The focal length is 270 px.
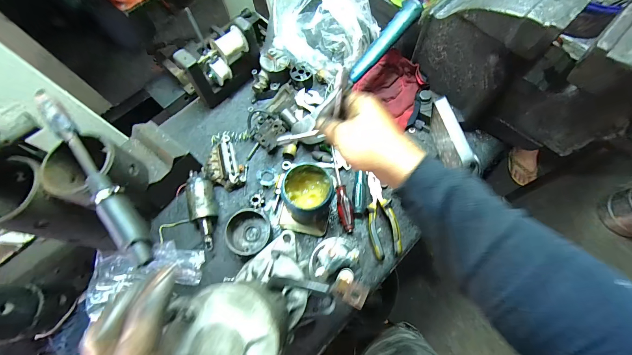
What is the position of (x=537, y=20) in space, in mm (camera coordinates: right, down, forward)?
(279, -198, 338)

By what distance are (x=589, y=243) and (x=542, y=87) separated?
4.364 feet

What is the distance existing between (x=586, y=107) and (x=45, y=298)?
891mm

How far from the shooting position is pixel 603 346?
0.192 meters

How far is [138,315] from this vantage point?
0.150 m

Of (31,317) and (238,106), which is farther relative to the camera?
(238,106)

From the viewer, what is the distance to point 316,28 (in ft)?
2.144

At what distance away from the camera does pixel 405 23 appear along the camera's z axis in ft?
1.619

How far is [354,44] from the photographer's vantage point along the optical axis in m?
0.595

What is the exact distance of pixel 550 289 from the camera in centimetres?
21.0

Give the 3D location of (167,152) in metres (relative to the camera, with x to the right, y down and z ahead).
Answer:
(-0.274, -0.045, 0.494)

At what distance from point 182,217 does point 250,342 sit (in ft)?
1.408

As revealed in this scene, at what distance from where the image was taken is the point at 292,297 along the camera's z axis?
0.307m

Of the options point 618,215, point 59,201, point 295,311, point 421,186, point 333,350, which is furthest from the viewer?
point 618,215

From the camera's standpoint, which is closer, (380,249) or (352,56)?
(380,249)

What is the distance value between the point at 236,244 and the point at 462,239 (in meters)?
0.400

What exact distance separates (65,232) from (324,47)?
2.007ft

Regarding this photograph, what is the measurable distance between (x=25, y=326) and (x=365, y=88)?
0.715 metres

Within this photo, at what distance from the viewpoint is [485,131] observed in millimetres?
575

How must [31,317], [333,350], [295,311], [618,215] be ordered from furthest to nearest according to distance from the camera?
[618,215] → [333,350] → [31,317] → [295,311]

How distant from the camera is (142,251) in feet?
0.948

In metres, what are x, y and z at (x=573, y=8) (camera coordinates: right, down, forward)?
(0.319, -0.209, 0.331)
